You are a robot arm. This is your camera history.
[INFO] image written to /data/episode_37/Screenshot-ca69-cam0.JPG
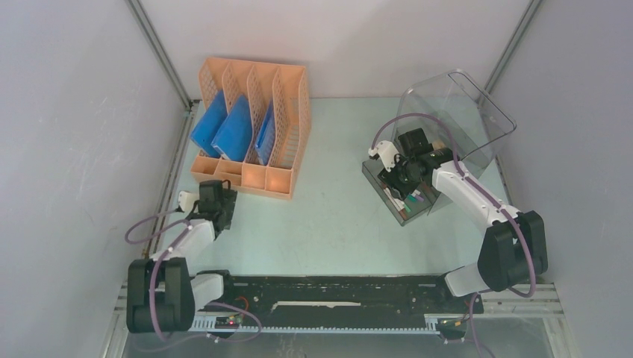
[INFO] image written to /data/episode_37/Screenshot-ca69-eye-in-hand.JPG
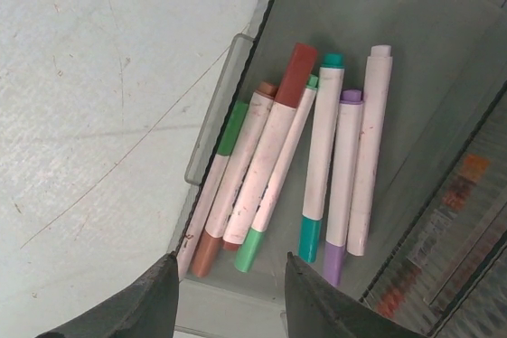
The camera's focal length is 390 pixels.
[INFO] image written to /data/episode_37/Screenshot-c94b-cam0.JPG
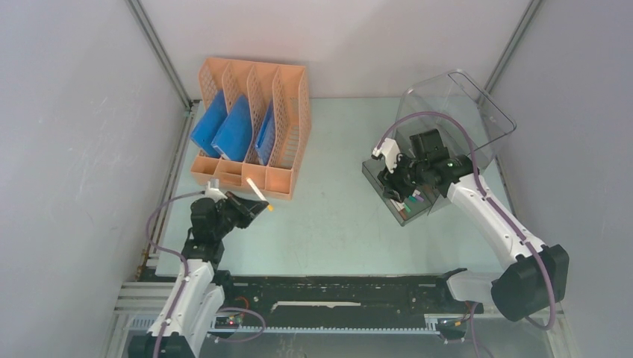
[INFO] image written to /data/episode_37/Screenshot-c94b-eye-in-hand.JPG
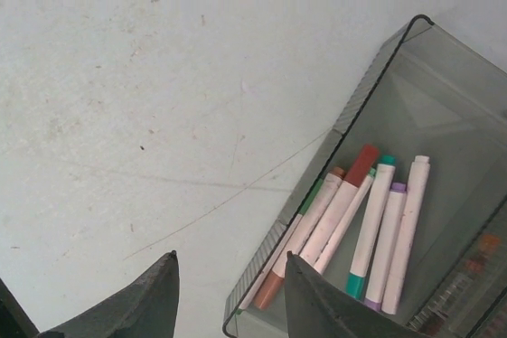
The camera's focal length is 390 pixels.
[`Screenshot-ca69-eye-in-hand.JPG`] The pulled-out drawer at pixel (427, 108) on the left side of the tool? No
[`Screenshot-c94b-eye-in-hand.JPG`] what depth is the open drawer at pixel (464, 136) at 29.8 centimeters
